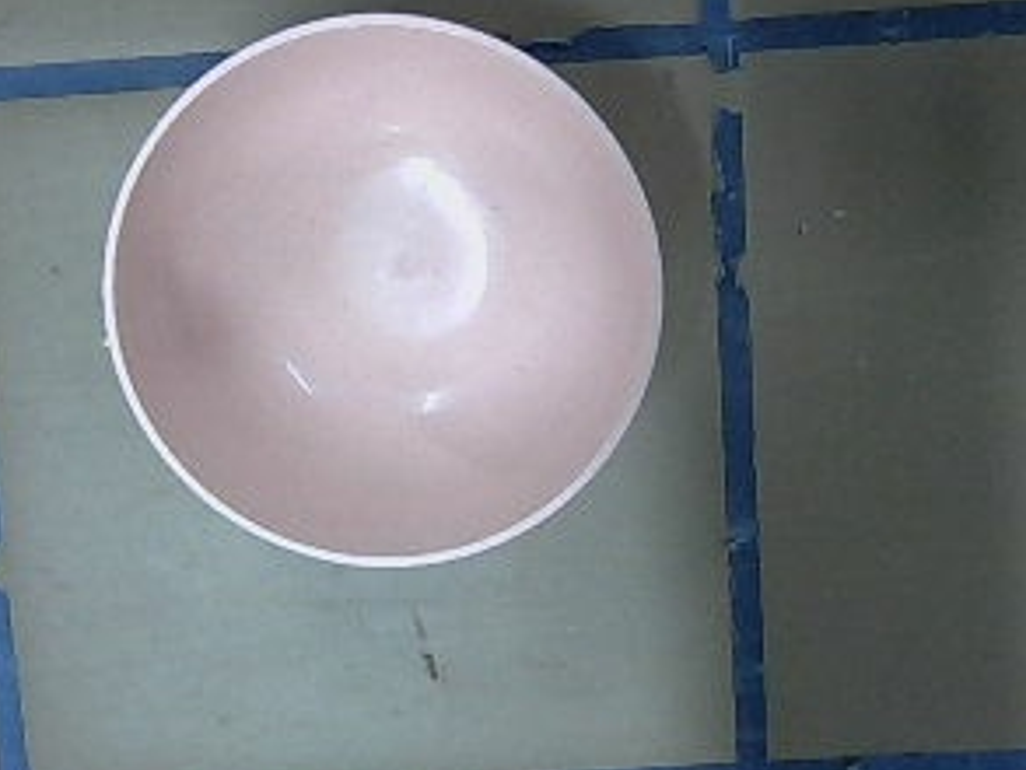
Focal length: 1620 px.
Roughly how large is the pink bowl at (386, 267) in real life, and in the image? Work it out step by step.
Real size ≈ 15.1 cm
Edges: (186, 93), (580, 487)
Size in pixels = √((580 − 186)² + (487 − 93)²) = 557 px
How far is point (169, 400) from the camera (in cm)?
44.7
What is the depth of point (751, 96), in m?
0.489
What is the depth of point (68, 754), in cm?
52.3
